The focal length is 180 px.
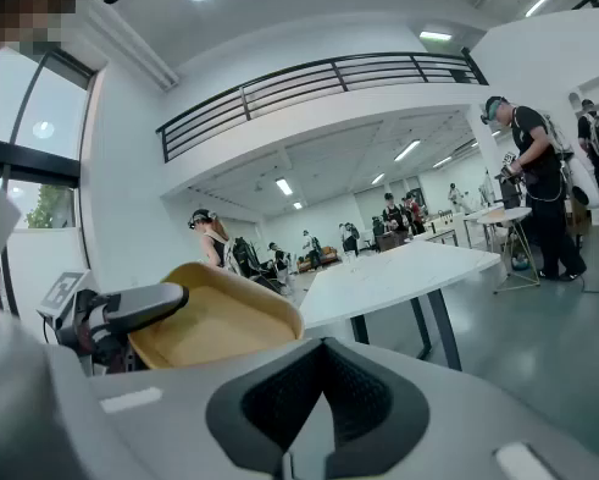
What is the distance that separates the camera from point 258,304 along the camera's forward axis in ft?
0.65

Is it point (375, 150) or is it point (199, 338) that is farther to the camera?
point (375, 150)

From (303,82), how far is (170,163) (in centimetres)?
246.8

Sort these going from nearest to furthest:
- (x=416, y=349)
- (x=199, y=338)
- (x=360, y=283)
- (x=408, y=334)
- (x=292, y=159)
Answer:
(x=199, y=338)
(x=360, y=283)
(x=416, y=349)
(x=408, y=334)
(x=292, y=159)

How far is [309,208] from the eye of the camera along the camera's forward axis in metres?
5.56

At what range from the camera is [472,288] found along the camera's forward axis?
1363 mm

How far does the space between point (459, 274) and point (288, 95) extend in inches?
131.14

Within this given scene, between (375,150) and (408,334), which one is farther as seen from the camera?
(375,150)

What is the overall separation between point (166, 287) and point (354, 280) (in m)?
0.73

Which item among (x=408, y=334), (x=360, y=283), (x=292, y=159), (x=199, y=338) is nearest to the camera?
(x=199, y=338)

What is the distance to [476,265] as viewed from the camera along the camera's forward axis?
404mm

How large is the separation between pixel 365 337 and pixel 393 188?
571.0 centimetres

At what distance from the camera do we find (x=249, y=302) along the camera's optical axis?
0.20 meters

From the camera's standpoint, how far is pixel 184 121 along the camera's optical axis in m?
2.76

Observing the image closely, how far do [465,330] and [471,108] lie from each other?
3.82m

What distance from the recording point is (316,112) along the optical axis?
7.739ft

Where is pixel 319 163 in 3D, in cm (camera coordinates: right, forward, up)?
(44.2, 431.4, 187.2)

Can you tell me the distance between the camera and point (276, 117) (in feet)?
7.91

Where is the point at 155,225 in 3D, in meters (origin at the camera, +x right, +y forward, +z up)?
(-2.140, 2.450, 0.235)

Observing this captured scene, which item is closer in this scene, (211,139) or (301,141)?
(211,139)

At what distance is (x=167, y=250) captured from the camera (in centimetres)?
255.6

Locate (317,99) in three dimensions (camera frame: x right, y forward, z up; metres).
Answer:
(0.209, 2.338, 2.040)

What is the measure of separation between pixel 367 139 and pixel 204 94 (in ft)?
10.86
